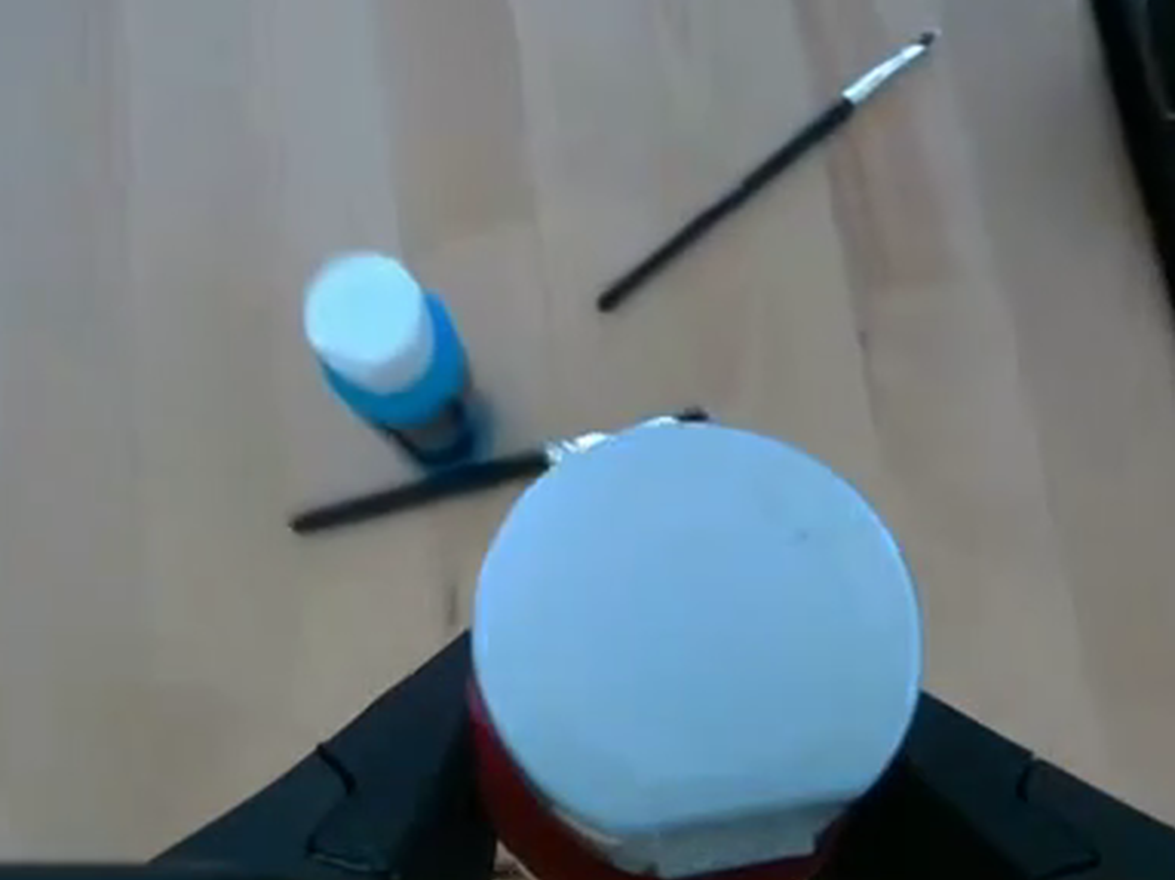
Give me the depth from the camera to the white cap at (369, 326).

21.9 centimetres

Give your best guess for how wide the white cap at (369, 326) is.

2.8 centimetres

